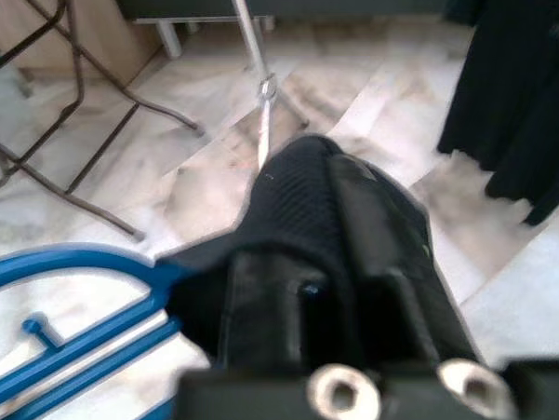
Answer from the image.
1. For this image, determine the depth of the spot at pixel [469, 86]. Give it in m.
0.744 m.
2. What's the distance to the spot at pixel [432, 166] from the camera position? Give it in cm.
102.2 cm.
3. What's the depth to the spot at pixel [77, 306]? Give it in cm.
92.6 cm.
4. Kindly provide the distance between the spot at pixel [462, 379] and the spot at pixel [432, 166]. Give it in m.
1.052 m.
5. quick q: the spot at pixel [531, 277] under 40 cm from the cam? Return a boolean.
False
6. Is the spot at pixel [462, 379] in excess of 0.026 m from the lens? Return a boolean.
True
